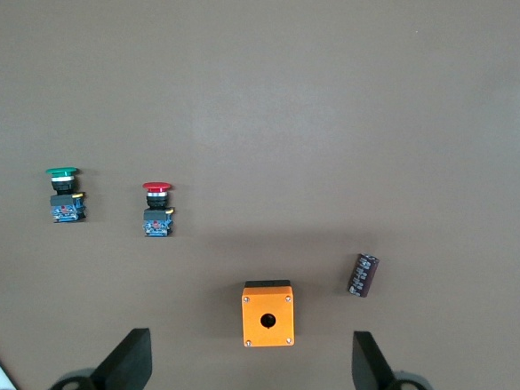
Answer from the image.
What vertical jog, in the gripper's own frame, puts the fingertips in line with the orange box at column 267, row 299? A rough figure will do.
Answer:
It's 0.10 meters down.
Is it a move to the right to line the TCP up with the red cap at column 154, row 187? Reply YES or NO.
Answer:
NO
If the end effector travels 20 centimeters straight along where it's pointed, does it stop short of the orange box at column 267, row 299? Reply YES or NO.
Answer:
YES
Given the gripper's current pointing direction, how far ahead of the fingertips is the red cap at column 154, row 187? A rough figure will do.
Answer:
0.34 meters more.
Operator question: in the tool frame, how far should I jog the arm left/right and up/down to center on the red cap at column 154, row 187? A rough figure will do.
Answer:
The gripper should go 0.16 meters left and 0.06 meters up.
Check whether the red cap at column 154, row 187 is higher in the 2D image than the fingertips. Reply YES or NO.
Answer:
YES.
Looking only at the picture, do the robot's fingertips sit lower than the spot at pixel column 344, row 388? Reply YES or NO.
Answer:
NO.
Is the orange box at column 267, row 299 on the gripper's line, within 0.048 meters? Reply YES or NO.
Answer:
NO
